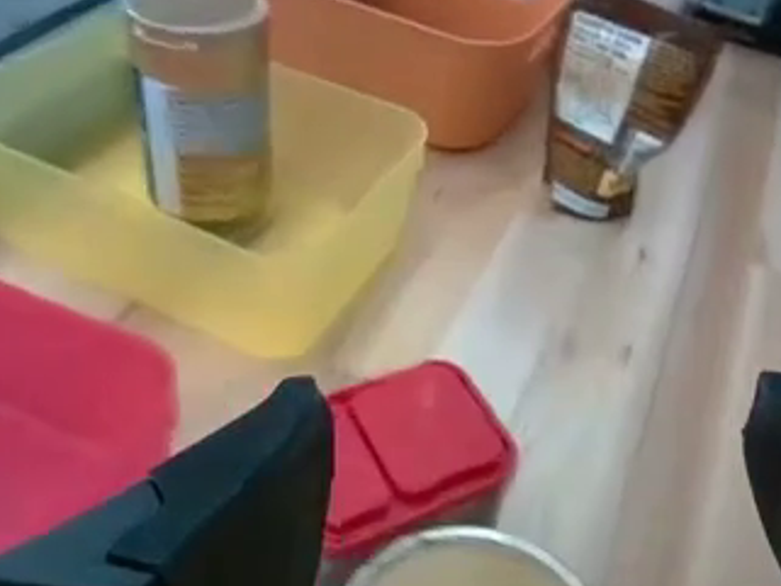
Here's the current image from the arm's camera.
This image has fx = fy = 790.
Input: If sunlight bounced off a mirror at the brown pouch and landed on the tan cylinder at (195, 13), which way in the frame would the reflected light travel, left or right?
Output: left
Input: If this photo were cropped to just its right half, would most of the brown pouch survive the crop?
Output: yes
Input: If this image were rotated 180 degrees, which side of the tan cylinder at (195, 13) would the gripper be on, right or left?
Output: left
